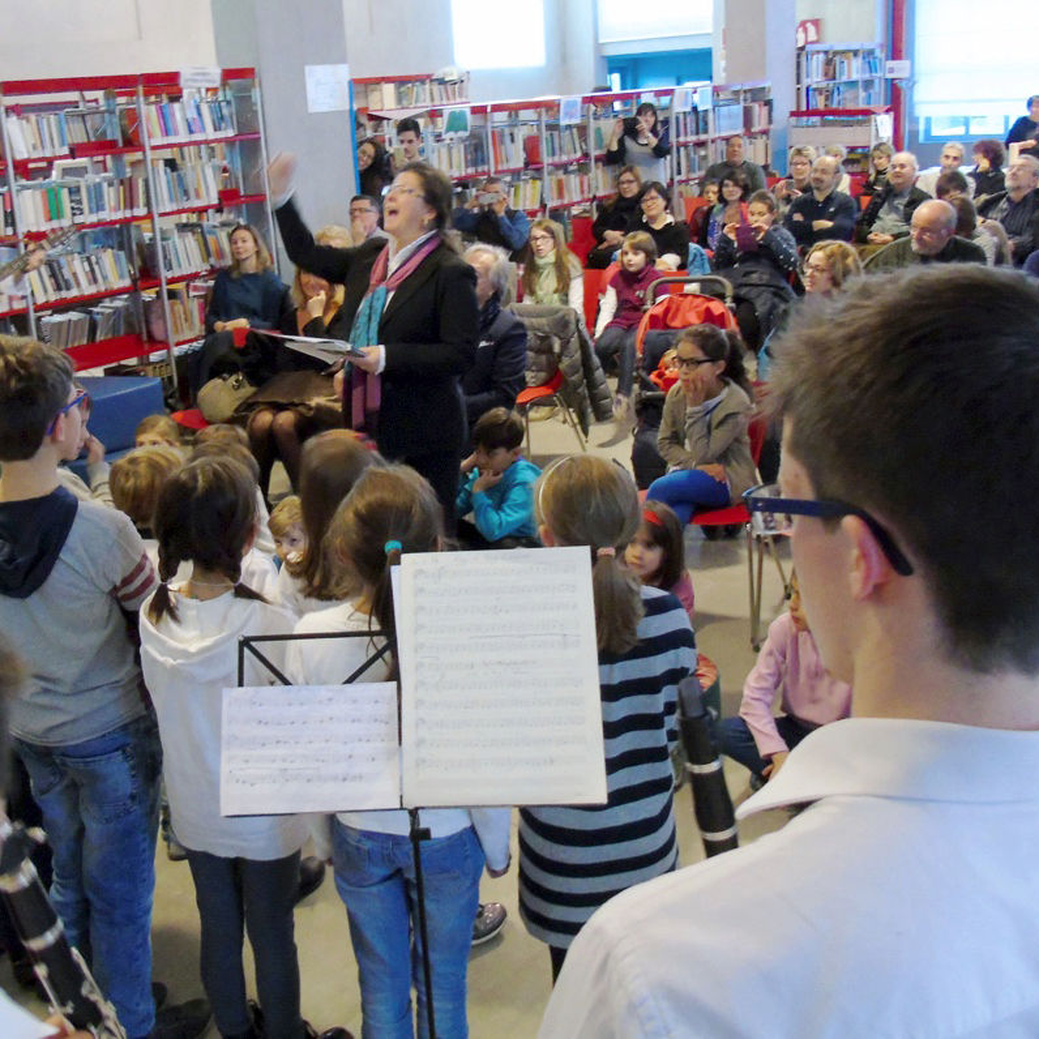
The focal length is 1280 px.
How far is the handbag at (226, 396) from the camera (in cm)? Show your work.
Edge pixels: (242, 374), (203, 418)
True size: about 27.5 cm
Size in pixels = sqrt((242 - 203)^2 + (418 - 374)^2) = 59 px
Distance from the camera = focal length * true size / size in pixels = 1280 * 27.5 / 59 = 596.6 cm
